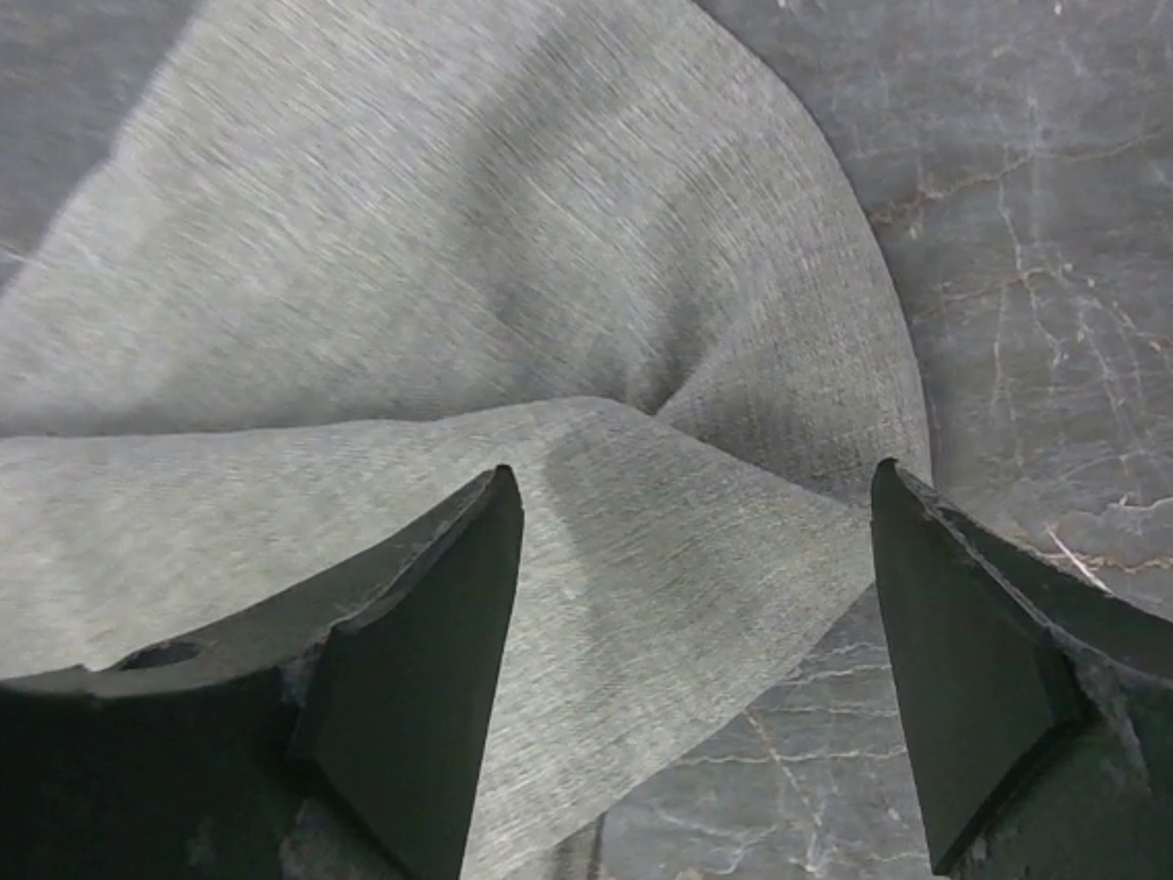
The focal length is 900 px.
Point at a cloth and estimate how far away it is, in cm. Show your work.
Position in the image: (461, 238)
Opposite edges: (84, 182), (754, 697)
Span in pixels = sqrt((754 - 84)^2 + (697 - 182)^2) = 845 px
Actual span: about 19.6 cm
Depth = focal length * actual span / span in pixels = 900 * 19.6 / 845 = 20.9 cm
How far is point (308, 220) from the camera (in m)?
0.205
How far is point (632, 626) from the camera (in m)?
0.177
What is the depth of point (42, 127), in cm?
21.2
